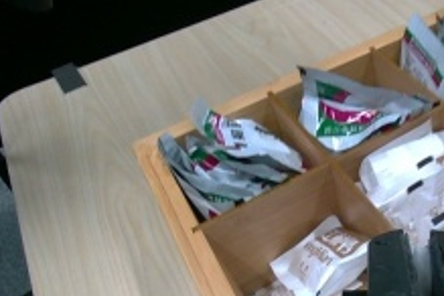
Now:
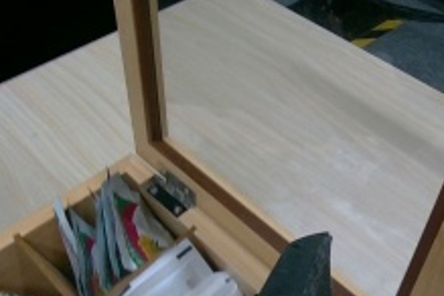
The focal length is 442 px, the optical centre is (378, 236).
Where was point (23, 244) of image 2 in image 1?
[379, 54]
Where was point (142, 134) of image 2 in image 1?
out of view
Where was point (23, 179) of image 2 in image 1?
[318, 52]
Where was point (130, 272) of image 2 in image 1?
out of view
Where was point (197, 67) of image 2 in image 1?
out of view
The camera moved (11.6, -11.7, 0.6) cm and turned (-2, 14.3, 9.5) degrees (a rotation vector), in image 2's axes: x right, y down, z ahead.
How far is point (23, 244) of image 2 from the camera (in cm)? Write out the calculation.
Same point in image 1: (379, 54)
Lens distortion: small
Without the rotation = (379, 54) rotated by (2, -14.3, -9.5) degrees = (232, 40)
Disparity in x = 232 − 23 = 209 px
Pixels from centre = 232 − 378 = -146 px
Depth = (focal length × move right − pixels from centre × move ahead) ÷ disparity = (442 × 11.6 − (-146) × 0.6) ÷ 209 = (5127.2 − (-87.6)) ÷ 209 = 5214.8 ÷ 209 = 25.0 cm
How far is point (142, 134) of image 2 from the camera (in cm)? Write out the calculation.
Same point in image 1: out of view, so can't triangulate
Depth by eye ≈ 27.1 cm
